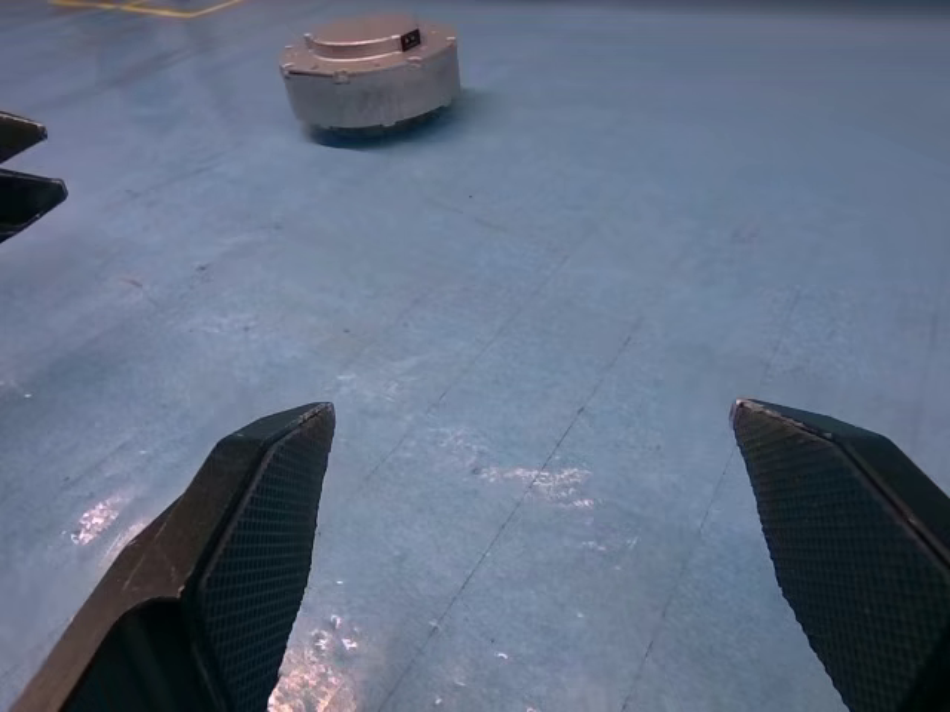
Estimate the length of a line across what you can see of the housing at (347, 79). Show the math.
Actual size ~ 9.3 cm
Edge pixels: (285, 88), (457, 64)
Apparent size = sqrt((457 - 285)**2 + (88 - 64)**2) = 174 px
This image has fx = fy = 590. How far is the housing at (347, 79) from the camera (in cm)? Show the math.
Distance = focal length * actual size / apparent size = 590 * 9.3 / 174 = 31.5 cm
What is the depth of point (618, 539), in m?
0.14
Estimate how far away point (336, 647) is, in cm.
12.8
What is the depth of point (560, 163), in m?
0.29
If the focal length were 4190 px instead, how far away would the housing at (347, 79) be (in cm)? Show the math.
Distance = focal length * actual size / apparent size = 4190 * 9.3 / 174 = 223.9 cm
